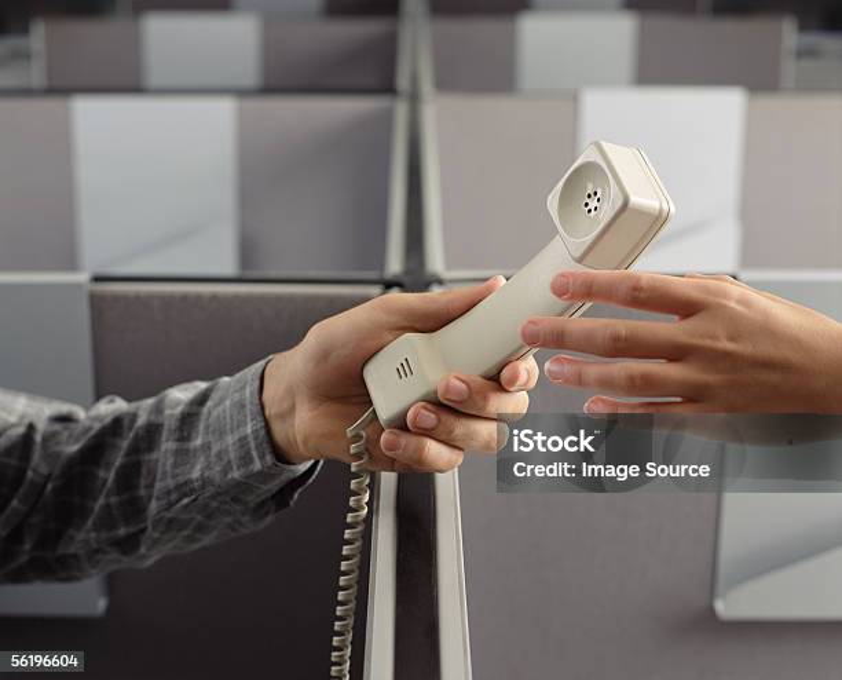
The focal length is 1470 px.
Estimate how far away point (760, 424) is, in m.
0.778
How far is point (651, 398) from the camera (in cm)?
78.2
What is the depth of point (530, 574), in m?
0.860
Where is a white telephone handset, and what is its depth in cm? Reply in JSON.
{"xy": [490, 329], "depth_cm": 82.2}
